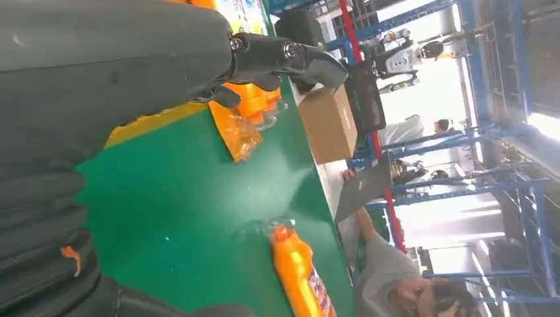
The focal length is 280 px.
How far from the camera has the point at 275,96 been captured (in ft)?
1.703

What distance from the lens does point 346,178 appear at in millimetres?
1189
